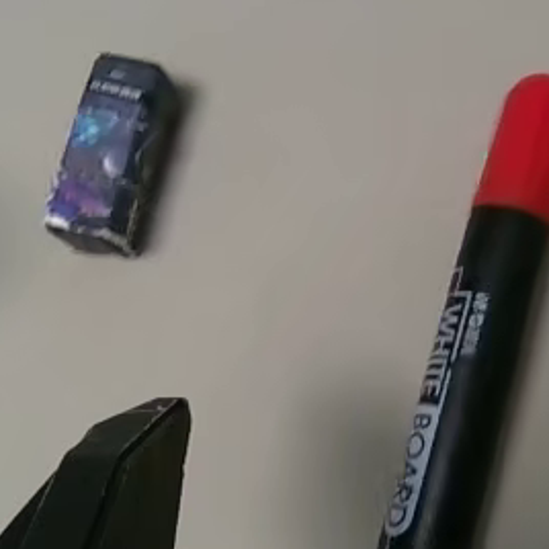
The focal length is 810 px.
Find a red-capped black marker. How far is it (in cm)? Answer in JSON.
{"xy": [517, 222], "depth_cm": 16.2}
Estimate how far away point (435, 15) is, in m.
0.182
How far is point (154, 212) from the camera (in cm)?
18.4
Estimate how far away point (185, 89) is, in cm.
18.7
